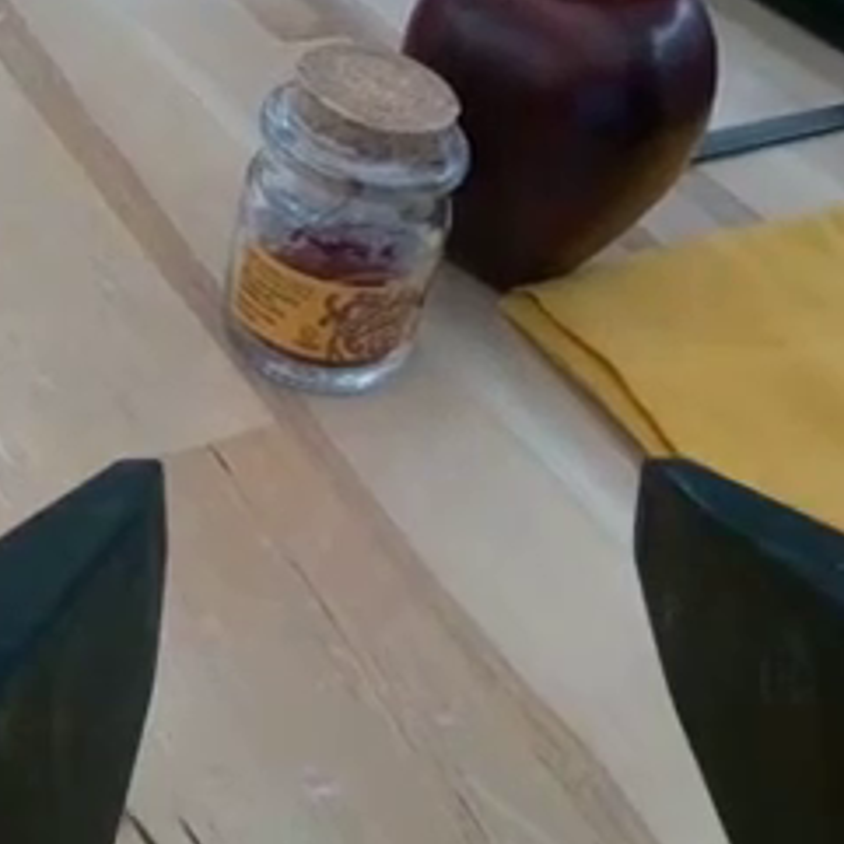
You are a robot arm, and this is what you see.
If the dark red apple is towed to the right on screen, is it being pulled toward the cork-topped jar?

No.

Which side should I shove the dark red apple from, right or left, so it slides out of the frame across the more distant side edge?

Right.

